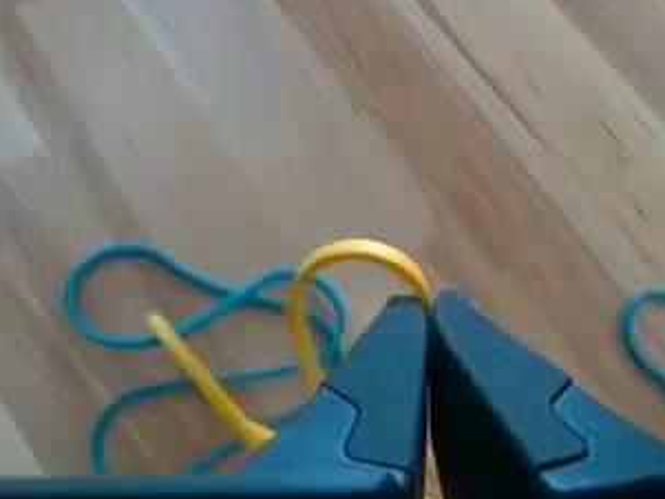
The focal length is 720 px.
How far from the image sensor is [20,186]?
0.205 meters

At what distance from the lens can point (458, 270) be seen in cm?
21.6

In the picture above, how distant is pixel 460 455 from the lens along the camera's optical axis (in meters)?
0.081

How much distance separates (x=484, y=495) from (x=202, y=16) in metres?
0.198

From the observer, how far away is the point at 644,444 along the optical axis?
0.062 meters

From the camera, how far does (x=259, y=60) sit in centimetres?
23.0

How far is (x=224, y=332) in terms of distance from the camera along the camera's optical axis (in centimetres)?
20.0

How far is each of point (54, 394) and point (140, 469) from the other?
0.029 metres

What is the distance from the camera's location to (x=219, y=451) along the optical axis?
0.189 m

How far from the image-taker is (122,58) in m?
0.223

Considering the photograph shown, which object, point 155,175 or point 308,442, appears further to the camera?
point 155,175

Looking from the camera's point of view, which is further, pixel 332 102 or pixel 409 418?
pixel 332 102

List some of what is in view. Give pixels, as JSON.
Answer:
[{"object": "yellow band", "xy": [347, 277]}]

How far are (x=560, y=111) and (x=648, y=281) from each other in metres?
0.064

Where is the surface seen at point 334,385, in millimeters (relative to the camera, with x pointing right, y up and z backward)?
(0, -14, -74)

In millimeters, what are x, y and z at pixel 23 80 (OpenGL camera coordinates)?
(-93, 51, -216)
